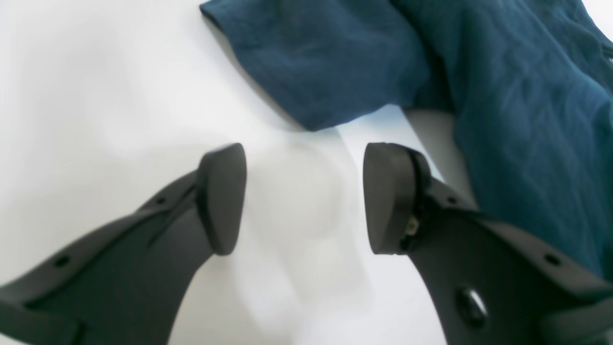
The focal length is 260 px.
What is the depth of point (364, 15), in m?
0.128
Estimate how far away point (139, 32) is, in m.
0.129
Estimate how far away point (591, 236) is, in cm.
12.7
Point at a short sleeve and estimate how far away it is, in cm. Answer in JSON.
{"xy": [325, 62], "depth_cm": 12.0}
